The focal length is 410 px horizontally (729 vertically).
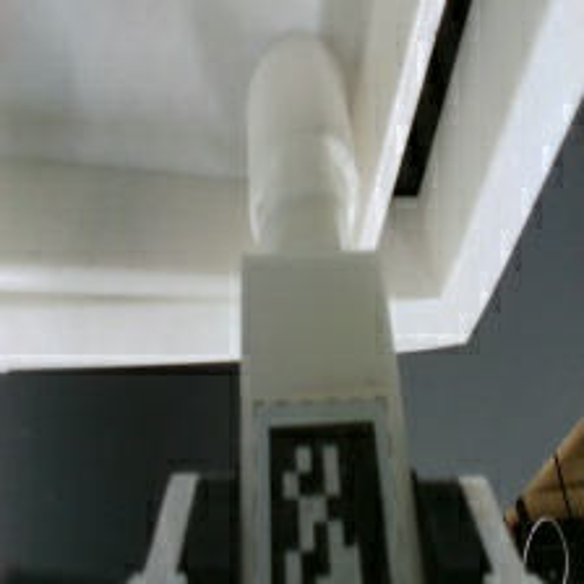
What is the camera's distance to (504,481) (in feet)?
1.067

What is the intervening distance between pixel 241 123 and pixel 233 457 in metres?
0.150

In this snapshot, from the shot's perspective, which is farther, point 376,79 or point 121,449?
point 121,449

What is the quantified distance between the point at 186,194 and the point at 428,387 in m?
0.163

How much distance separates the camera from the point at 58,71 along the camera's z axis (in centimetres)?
12.4

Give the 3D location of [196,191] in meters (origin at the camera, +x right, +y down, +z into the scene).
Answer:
(-0.035, -0.019, 0.144)

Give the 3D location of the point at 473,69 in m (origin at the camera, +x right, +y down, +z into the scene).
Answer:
(0.056, -0.039, 0.130)

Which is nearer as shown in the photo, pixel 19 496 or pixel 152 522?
pixel 19 496

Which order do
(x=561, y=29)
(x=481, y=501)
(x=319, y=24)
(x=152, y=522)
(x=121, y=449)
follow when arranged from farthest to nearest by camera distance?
(x=152, y=522) → (x=121, y=449) → (x=319, y=24) → (x=561, y=29) → (x=481, y=501)

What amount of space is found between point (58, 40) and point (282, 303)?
87 mm

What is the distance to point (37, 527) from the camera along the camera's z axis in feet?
0.895

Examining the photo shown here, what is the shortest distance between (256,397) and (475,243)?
0.307ft

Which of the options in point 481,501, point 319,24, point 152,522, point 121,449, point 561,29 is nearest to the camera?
point 481,501

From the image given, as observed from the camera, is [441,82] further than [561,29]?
Yes

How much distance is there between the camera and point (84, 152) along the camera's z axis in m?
0.138

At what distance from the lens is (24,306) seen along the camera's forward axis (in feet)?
0.427

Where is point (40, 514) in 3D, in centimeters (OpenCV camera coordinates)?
(-16.4, 8.2, 26.5)

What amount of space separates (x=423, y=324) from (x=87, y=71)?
0.125 metres

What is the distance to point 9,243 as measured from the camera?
0.125 m

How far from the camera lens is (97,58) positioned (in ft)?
0.406

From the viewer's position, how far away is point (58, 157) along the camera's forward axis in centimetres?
13.8

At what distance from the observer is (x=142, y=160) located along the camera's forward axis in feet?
0.465
